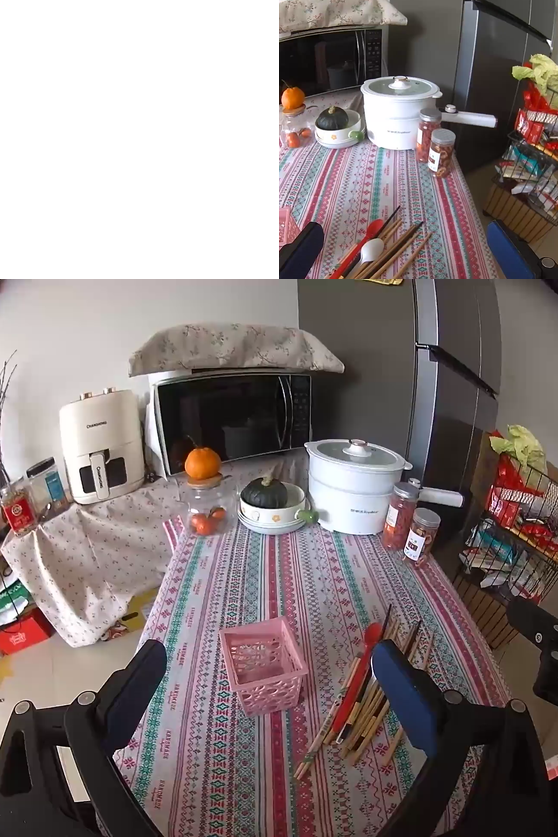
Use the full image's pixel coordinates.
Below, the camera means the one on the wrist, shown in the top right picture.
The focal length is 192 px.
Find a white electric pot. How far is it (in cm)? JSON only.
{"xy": [398, 113], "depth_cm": 50.9}
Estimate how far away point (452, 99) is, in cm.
74.6
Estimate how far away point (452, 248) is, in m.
0.345
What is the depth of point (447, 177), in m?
0.522
